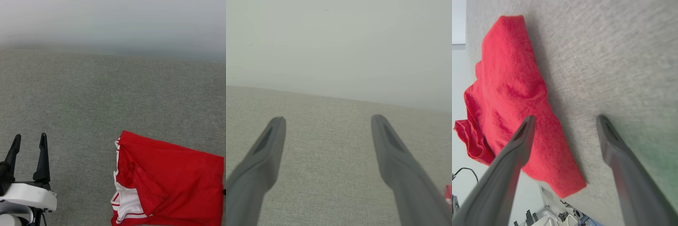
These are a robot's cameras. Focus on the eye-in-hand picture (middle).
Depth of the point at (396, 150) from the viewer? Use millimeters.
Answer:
80 mm
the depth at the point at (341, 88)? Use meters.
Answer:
0.657 m
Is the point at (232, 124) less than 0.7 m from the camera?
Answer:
Yes
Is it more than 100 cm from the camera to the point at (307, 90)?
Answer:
No
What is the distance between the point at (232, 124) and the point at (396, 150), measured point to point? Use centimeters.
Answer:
32.7 cm
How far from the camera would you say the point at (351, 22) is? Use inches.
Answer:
22.1 in
